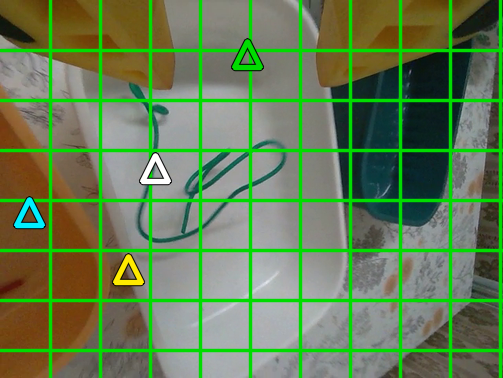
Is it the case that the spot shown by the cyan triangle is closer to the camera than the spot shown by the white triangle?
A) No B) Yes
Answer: B
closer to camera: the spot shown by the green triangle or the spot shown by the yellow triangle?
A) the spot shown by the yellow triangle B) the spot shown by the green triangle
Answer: A
